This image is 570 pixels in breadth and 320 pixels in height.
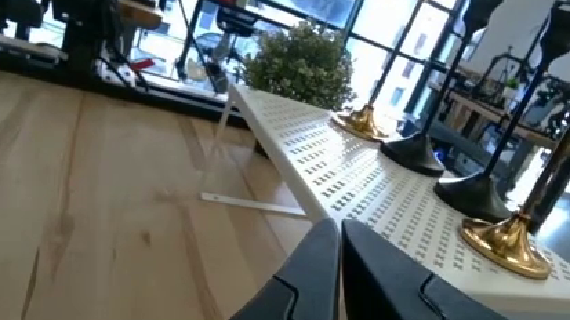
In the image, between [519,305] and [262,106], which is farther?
[262,106]

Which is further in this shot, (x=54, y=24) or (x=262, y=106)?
(x=54, y=24)

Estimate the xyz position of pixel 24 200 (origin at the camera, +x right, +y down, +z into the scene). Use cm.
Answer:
(-22.3, 3.5, 39.2)

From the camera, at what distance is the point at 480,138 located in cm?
262.2

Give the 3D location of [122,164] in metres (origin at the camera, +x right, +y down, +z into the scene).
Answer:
(-0.181, 0.006, 0.512)

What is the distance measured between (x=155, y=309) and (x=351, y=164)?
185 mm

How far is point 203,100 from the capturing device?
787 millimetres

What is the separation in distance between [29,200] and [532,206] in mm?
400

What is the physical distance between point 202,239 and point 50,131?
230 mm

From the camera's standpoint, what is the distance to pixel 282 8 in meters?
3.63

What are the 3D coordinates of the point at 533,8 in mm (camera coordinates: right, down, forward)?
(2030, -1235, 3604)

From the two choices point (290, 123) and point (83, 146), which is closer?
point (290, 123)

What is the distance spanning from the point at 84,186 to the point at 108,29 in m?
0.32

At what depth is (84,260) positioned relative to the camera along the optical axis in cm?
35.3

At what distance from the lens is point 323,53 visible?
2.047 ft

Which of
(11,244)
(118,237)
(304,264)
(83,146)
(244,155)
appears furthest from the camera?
(244,155)

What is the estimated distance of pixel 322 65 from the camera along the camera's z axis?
619 mm

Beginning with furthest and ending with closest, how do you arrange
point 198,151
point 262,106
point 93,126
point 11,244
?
1. point 198,151
2. point 93,126
3. point 262,106
4. point 11,244

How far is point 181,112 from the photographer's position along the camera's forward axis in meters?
0.74

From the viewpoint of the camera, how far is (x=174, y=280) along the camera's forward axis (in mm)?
368

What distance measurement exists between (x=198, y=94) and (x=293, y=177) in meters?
0.53

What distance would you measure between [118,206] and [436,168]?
30.5 centimetres

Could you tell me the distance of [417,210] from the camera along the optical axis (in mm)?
324
